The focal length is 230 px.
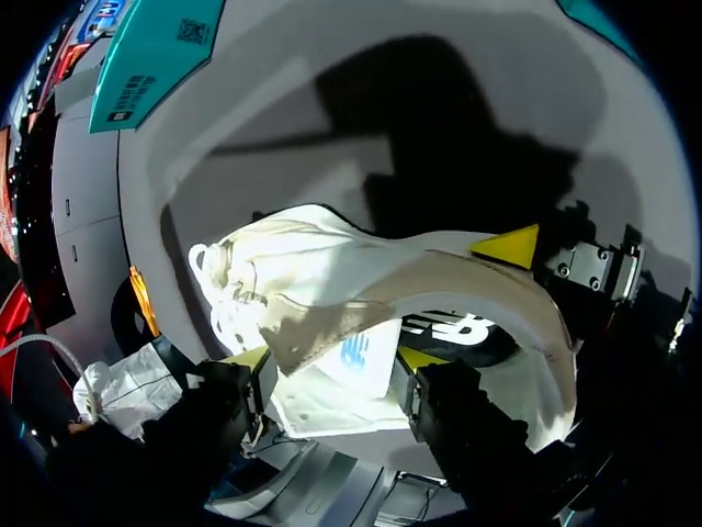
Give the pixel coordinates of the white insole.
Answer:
(357, 356)

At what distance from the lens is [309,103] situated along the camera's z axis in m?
0.152

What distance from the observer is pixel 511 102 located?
9.2 centimetres

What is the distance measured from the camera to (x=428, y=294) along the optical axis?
7.5 centimetres

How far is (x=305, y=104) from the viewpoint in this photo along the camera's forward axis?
0.154 meters

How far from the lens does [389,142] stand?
0.459 feet

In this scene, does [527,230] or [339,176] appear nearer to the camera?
[527,230]

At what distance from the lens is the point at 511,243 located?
0.087 meters

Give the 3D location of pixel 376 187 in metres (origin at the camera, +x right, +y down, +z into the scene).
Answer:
(0.023, -0.053, 0.155)

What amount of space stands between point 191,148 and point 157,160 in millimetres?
146

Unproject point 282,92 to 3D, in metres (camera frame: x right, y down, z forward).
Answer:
(-0.053, -0.148, 0.157)

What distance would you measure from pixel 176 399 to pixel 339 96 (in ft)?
4.718

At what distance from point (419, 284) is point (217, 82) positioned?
29.8 cm

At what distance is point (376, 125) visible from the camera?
0.457 ft

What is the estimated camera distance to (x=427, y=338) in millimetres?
132

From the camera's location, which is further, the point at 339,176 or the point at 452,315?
the point at 339,176

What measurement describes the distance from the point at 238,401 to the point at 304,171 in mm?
163

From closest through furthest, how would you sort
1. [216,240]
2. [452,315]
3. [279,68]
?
[452,315] → [279,68] → [216,240]
